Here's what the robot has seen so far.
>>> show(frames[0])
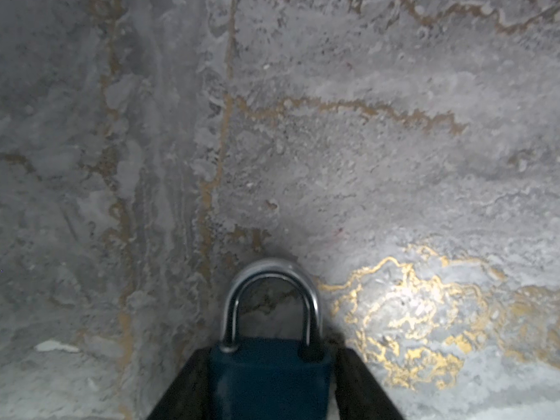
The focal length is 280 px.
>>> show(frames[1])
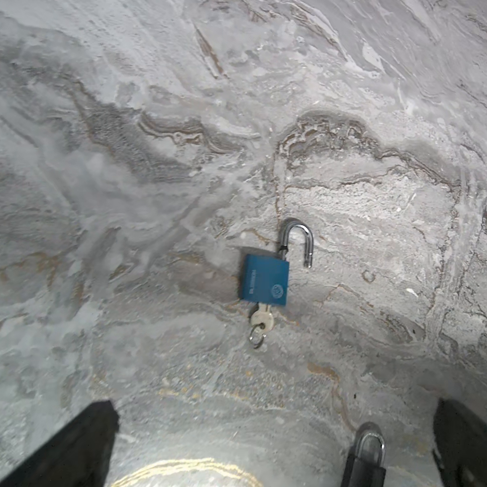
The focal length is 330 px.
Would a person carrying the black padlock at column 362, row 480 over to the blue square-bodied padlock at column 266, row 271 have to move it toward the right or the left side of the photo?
Left

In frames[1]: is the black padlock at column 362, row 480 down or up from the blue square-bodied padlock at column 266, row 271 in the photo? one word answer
Down

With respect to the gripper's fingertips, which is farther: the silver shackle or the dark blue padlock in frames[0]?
The silver shackle

